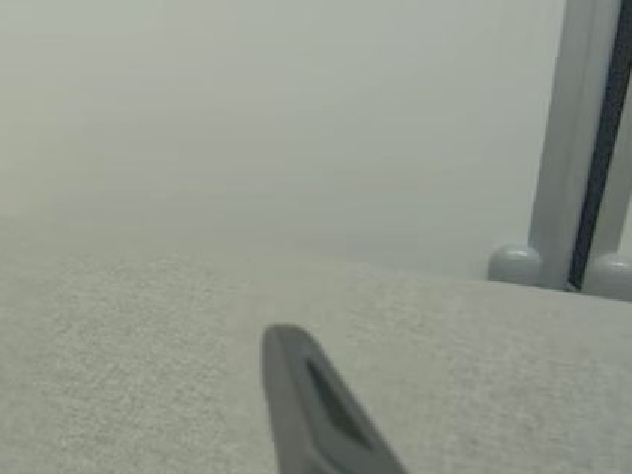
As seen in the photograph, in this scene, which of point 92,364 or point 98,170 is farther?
point 98,170

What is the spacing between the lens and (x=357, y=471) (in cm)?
8.2

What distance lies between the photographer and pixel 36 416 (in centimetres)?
26.2

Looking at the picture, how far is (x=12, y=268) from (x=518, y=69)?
1.305 feet

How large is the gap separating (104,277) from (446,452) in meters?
0.197

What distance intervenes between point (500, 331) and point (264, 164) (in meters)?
0.388

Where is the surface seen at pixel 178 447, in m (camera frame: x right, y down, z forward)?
(-0.047, 0.073, 0.251)

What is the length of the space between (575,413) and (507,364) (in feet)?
0.113

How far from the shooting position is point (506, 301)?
366 mm

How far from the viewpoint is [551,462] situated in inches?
10.03

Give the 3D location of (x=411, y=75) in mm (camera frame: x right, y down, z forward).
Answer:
(69, -124, 620)

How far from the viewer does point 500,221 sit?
64.7 centimetres

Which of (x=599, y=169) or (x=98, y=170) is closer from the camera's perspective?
(x=599, y=169)

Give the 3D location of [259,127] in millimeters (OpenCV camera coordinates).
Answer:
(-52, -98, 676)

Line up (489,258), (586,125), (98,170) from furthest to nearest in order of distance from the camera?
1. (98,170)
2. (489,258)
3. (586,125)

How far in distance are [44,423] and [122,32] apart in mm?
500

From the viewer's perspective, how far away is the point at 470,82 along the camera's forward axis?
61.0 cm

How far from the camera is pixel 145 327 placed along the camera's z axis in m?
0.324

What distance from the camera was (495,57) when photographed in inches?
23.54

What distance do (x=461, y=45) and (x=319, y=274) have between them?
28.7cm

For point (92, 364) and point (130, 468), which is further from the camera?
point (92, 364)

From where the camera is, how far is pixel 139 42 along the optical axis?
2.219 ft

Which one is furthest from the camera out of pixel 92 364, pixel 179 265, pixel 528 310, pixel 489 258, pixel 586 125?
pixel 489 258
